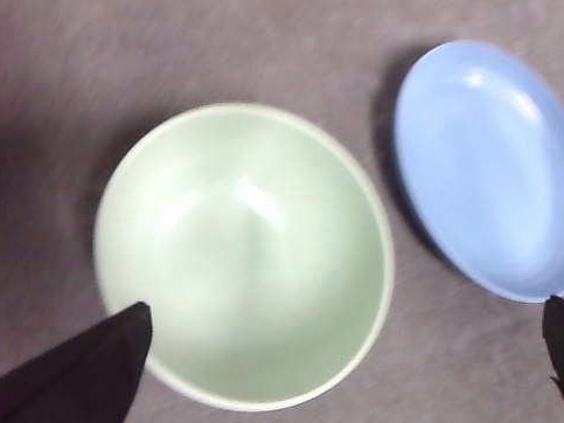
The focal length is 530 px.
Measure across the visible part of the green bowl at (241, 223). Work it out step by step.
Real size ~ 14.1 cm
Edge pixels: (156, 129), (336, 382)
Size in pixels = sqrt((336 - 156)**2 + (382 - 129)**2) = 310 px
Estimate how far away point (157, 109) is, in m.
0.289
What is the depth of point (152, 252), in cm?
25.9
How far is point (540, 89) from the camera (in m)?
0.441
